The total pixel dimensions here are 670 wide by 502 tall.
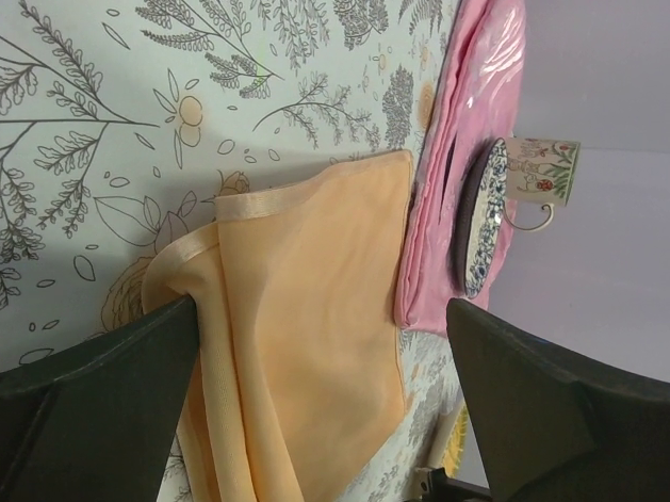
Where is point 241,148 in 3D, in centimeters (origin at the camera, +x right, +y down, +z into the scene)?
(-3.9, -4.3, 17.4)

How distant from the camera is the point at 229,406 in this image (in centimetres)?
15.2

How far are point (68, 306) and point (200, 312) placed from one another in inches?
1.58

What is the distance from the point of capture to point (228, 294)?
0.488 feet

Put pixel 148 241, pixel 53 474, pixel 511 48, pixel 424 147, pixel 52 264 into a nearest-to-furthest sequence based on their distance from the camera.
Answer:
pixel 53 474, pixel 52 264, pixel 148 241, pixel 424 147, pixel 511 48

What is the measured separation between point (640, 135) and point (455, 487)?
65.1 cm

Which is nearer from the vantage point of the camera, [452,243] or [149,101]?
[149,101]

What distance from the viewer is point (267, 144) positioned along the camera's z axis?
188 mm

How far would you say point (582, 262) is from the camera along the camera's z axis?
0.747 meters

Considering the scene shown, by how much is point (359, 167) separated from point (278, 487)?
0.579 feet

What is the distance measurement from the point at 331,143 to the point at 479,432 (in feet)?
0.547

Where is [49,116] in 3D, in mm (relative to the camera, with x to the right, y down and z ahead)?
(-76, -36, 109)

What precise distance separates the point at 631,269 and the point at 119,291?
812mm

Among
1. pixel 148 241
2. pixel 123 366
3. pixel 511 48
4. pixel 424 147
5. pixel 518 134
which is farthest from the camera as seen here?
pixel 518 134

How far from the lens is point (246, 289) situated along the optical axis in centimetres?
14.9

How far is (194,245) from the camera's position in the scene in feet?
0.466

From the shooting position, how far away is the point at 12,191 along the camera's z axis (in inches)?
4.12

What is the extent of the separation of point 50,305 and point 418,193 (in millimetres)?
292

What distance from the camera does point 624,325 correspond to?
700 millimetres

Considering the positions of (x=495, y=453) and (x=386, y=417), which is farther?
(x=386, y=417)

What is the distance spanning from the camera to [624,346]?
2.278ft

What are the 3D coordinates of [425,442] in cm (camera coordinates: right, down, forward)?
(13.3, 28.2, 61.0)

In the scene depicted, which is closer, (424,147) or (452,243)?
(424,147)
